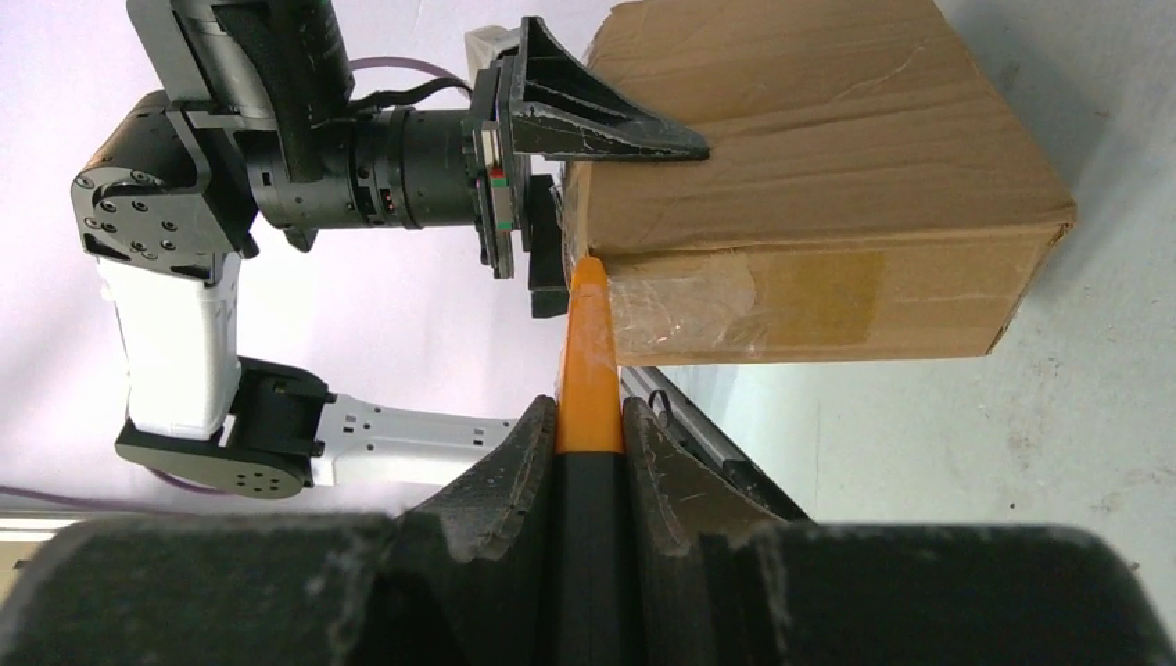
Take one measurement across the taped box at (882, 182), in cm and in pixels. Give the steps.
Physical size ≈ 18.4 cm
Endpoints: (565, 182), (1060, 182)
Size in pixels = 1060 - 565 = 495 px
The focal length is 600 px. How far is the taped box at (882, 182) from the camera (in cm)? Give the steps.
Depth = focal length * physical size / size in pixels = 600 * 18.4 / 495 = 22.3 cm
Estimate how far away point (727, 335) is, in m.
0.24
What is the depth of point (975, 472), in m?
0.27
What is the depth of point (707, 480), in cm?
9.0
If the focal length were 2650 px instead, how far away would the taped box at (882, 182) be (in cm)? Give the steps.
Depth = focal length * physical size / size in pixels = 2650 * 18.4 / 495 = 98.5 cm
